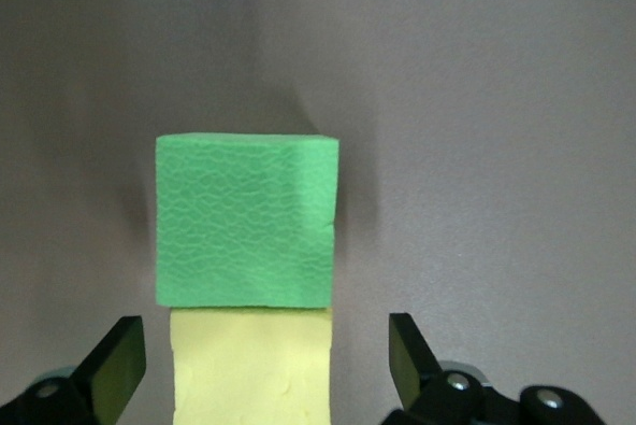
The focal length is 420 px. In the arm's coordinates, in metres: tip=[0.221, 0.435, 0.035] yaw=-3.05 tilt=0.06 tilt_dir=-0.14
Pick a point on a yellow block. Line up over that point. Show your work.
Yellow block: at (253, 366)
Going straight down, the gripper lands at: (267, 320)
Error right in the image ≈ -0.003 m
Error up in the image ≈ -0.008 m
Image right, in the arm's axes = (cos(yaw), sin(yaw)) = (cos(-3.05), sin(-3.05)) = (-0.996, -0.091)
Image up, in the arm's axes = (-sin(yaw), cos(yaw)) = (0.091, -0.996)
Move = error right × image right + error up × image up = -0.003 × (-0.996, -0.091) + (-0.008) × (0.091, -0.996) = (0.002, 0.008) m
New position = tip + move = (0.221, 0.435) + (0.002, 0.008) = (0.223, 0.443) m
Length of the move = √(0.002² + 0.008²) = 0.008 m
Lined up before moving (within 0.02 m)? 0.008 < 0.02, so yes
